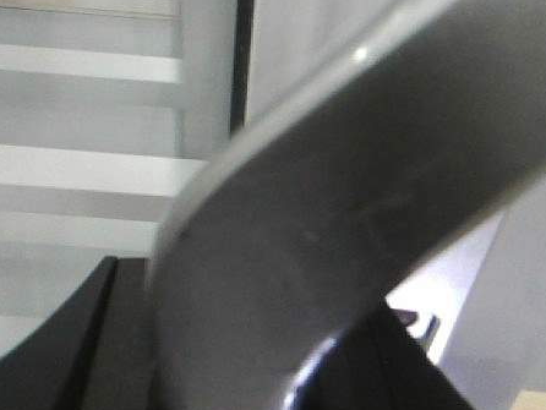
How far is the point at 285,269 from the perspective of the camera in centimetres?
6.4

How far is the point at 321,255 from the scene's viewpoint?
0.204 ft

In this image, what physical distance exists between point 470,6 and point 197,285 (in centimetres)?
3.9

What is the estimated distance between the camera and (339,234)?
0.198 feet

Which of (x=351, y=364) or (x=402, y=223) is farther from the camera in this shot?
(x=351, y=364)

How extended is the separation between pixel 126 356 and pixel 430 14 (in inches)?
2.35

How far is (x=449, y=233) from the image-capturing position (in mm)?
60

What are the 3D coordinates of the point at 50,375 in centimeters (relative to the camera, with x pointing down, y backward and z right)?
(2.0, -7.4, -2.7)

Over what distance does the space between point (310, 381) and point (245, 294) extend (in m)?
0.02

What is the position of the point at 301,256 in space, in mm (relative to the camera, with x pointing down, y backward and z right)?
(5, -62, 3)

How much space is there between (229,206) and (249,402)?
0.03m

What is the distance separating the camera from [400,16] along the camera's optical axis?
0.169 ft

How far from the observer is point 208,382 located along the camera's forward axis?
0.249 ft

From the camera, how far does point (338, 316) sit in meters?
0.07

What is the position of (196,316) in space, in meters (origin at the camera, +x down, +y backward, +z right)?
(0.013, -0.070, -0.009)

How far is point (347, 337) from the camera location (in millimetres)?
87

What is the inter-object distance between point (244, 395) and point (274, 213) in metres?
0.03

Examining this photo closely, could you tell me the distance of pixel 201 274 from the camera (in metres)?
0.07

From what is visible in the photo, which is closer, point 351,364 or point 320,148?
point 320,148

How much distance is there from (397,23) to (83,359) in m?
0.06

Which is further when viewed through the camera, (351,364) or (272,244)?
(351,364)
